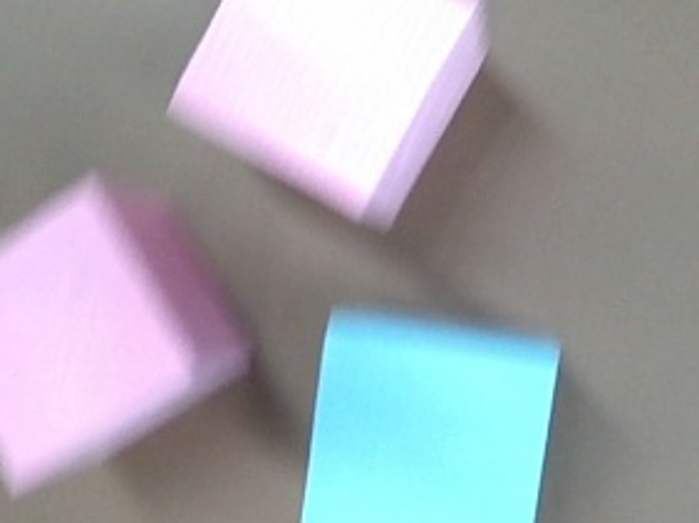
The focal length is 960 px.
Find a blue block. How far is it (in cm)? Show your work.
Location: (427, 444)
Opposite edges: (311, 434), (544, 469)
Apparent span = √((544 - 311)² + (469 - 434)²) = 236 px
Real span ≈ 5.9 cm
Distance from the camera = focal length · real span / apparent span = 960 · 5.9 / 236 = 24.0 cm
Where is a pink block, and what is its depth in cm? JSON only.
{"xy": [75, 330], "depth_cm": 26.4}
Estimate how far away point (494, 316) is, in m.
0.300
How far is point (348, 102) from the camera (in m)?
0.246
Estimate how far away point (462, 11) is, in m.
0.239
